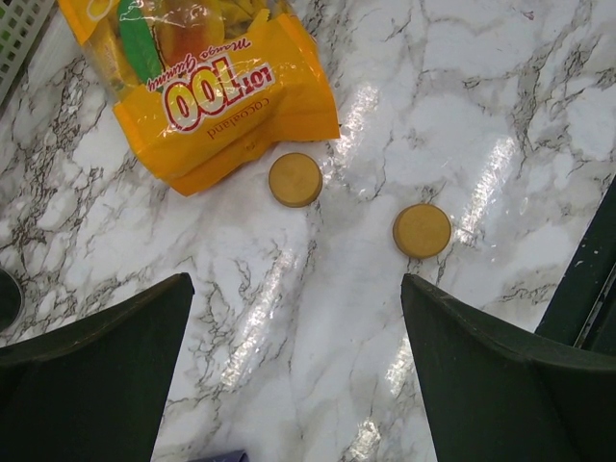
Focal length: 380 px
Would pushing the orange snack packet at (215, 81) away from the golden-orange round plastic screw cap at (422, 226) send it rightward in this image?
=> no
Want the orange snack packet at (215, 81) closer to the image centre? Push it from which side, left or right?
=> left
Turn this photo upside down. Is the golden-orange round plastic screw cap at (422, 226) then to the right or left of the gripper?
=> left
